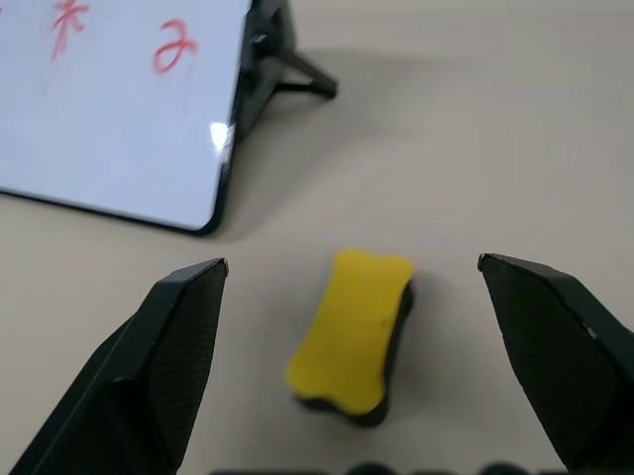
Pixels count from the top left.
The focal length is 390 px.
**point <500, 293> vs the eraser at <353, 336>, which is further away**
eraser at <353, 336>

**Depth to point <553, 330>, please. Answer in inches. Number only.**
2.9

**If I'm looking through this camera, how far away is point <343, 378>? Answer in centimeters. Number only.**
14.0

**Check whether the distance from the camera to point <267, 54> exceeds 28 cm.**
no

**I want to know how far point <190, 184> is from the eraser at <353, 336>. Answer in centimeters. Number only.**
12.3

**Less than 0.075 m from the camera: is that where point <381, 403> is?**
no

